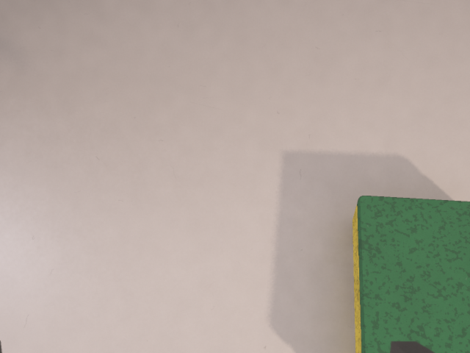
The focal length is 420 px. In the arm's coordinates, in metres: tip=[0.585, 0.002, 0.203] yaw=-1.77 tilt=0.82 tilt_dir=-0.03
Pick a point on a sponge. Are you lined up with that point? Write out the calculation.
Sponge: at (428, 274)
Going straight down, the gripper lands: below the image
Gap right in the image ≈ 0.099 m
Gap up in the image ≈ 0.049 m
Image right, in the arm's axes = (cos(yaw), sin(yaw)) = (cos(-1.77), sin(-1.77)) = (-0.198, -0.980)
Image up, in the arm's axes = (-sin(yaw), cos(yaw)) = (0.980, -0.198)
Move = gap right × image right + gap up × image up = 0.099 × (-0.198, -0.980) + 0.049 × (0.980, -0.198) = (0.028, -0.107) m
Goal = tip + move = (0.585, 0.002) + (0.028, -0.107) = (0.613, -0.105) m
Distance to move = √(0.028² + (-0.107)²) = 0.111 m
Lined up (within 0.02 m)? 0.111 ≥ 0.02, so no
